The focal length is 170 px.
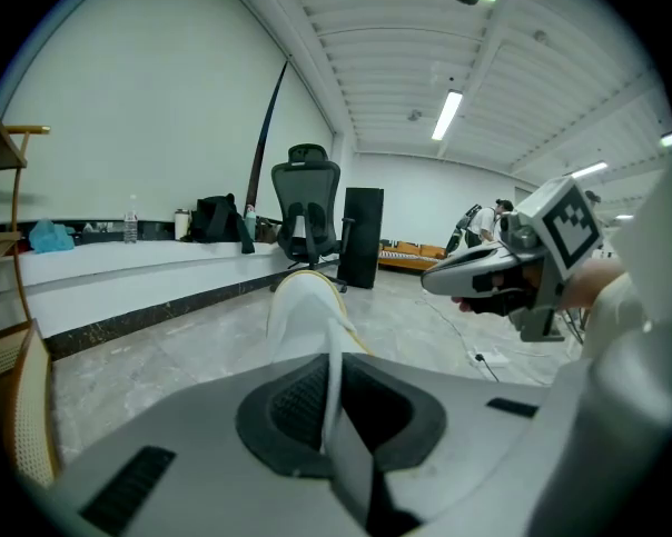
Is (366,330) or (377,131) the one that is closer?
(366,330)

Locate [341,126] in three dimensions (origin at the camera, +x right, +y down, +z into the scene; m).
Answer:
(0.100, -2.644, 2.547)

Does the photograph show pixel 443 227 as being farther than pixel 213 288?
Yes

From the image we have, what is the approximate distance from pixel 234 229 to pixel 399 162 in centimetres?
399.1

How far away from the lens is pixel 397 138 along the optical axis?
306.0cm

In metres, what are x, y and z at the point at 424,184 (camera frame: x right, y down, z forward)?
(2.048, -1.957, 3.377)

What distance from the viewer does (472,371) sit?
53.9cm

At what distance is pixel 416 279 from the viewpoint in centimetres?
276.7

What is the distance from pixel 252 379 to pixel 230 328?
0.84 meters

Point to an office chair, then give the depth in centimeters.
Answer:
(306, 206), 118.4 centimeters

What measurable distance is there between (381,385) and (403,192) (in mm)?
4193

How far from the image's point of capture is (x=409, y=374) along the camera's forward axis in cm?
7.1

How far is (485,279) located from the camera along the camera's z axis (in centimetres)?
12.9

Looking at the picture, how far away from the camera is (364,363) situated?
90 millimetres

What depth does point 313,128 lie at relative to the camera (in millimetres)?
2050

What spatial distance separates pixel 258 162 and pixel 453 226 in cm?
394.5

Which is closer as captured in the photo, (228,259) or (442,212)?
(228,259)

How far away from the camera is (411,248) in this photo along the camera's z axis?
3512 mm
